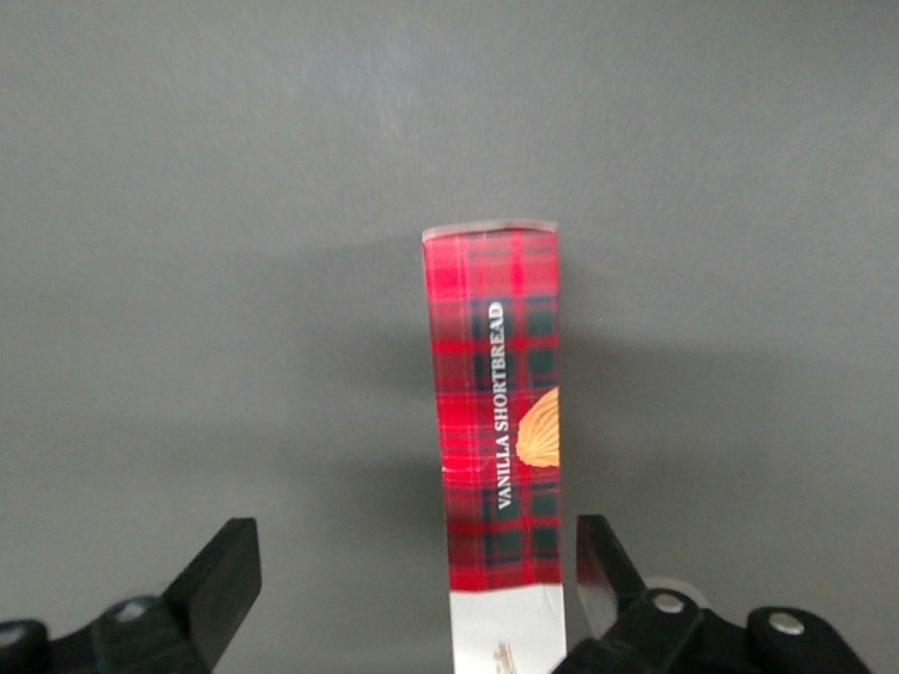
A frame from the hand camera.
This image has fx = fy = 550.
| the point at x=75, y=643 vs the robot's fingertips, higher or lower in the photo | lower |
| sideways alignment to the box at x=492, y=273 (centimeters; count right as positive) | 2.4 |
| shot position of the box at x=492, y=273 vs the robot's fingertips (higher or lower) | higher |
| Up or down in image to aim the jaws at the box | up |
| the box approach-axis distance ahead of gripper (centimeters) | 1.7 |
